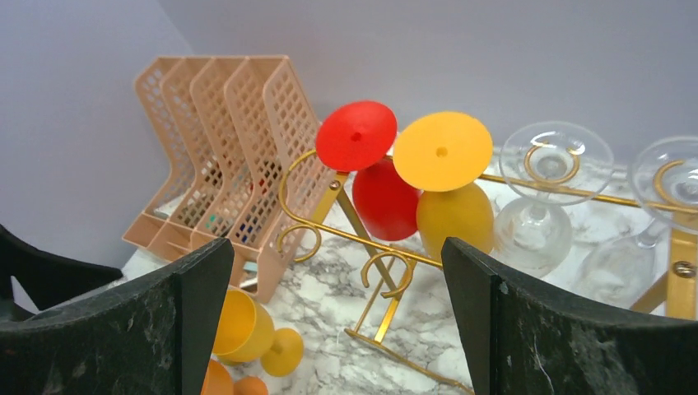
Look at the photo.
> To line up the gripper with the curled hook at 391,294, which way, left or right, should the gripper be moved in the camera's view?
right
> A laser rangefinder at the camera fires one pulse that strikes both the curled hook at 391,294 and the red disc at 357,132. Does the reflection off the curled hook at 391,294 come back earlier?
no
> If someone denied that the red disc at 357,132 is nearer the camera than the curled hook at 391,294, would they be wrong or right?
wrong
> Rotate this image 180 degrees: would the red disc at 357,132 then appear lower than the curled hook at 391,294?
yes
